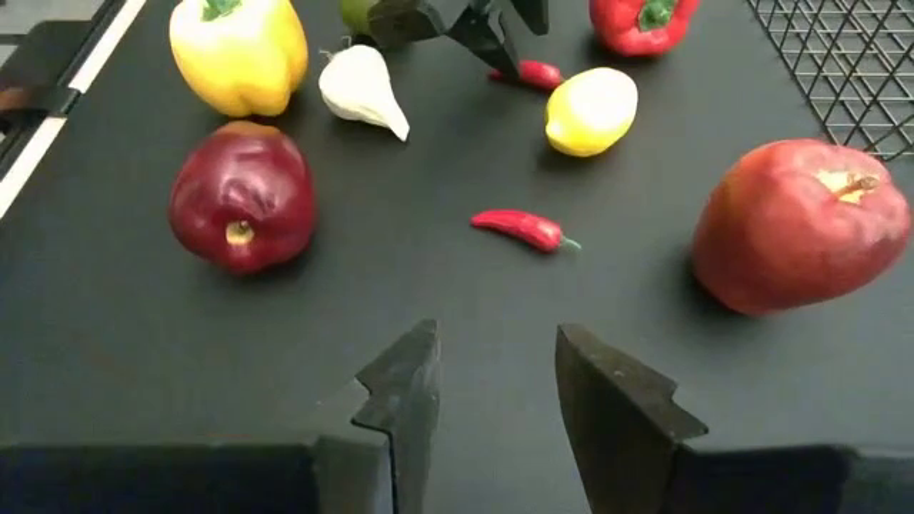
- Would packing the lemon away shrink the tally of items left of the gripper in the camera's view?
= no
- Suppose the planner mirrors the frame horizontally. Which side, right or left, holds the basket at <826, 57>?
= left
